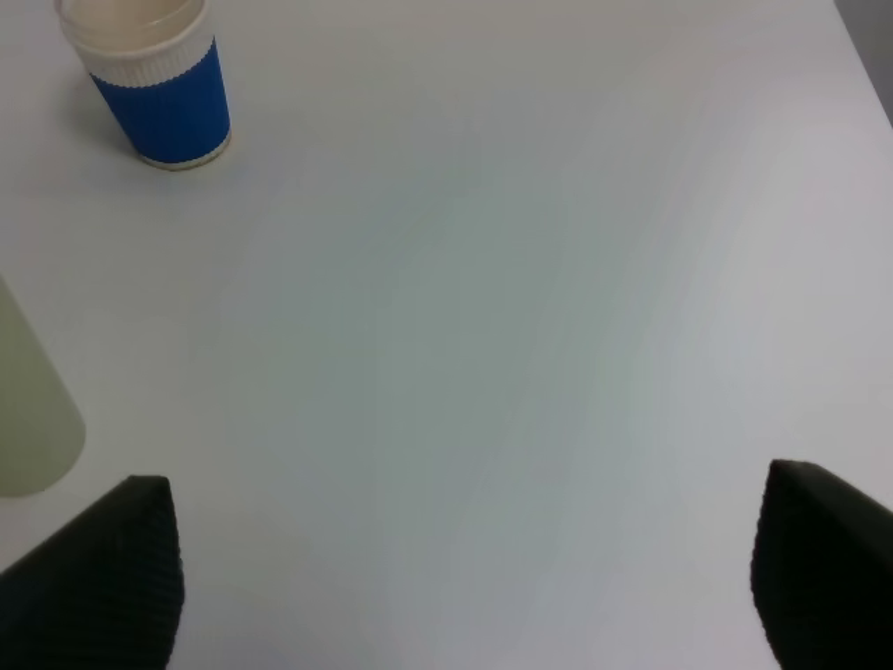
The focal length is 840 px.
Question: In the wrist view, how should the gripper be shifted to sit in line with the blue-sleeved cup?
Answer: 14.7 cm to the left; 4.6 cm up.

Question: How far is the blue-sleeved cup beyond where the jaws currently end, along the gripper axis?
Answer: 33.4 cm.

